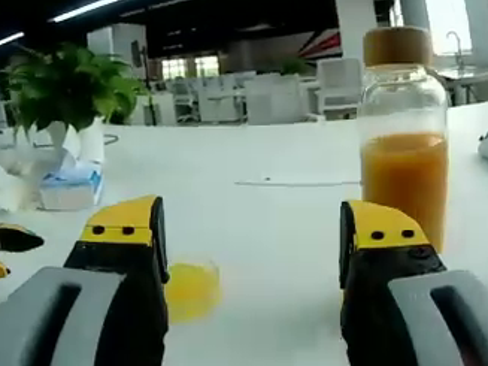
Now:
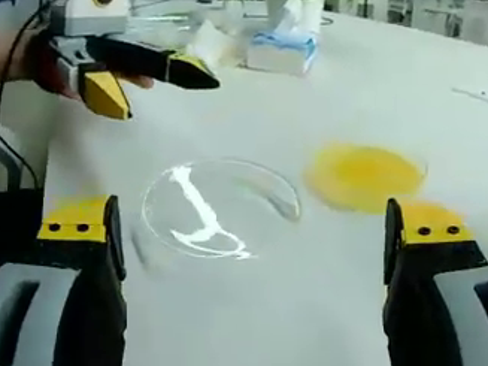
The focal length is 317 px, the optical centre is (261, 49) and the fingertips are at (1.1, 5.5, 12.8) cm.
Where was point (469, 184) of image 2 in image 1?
[262, 272]
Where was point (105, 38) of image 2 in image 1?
out of view
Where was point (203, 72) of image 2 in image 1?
[28, 234]
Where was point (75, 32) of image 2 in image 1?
out of view
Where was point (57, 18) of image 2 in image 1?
out of view
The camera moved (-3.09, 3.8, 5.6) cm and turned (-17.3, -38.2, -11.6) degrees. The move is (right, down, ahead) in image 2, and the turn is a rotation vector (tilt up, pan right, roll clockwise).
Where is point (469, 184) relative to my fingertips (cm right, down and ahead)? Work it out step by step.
In image 1: (262, 272)
Lens distortion: too large to triangulate
Depth by eye: about 21.2 cm
Right of the camera: about 17.9 cm
Down from the camera: about 11.6 cm
Offset = (right, down, depth) - fingertips = (17.9, 11.6, 21.2) - (1.1, 5.5, 12.8) = (16.8, 6.1, 8.4) cm
If I closed now, would that point be between the fingertips? no
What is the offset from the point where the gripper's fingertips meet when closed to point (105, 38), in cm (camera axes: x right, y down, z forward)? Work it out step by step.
In image 1: out of view, so can't triangulate
Depth by eye: about 29.0 cm
Right of the camera: about -15.7 cm
Down from the camera: about -1.2 cm
Offset = (right, down, depth) - fingertips = (-15.7, -1.2, 29.0) - (1.1, 5.5, 12.8) = (-16.8, -6.7, 16.2) cm
If I closed now, would that point be between the fingertips? no
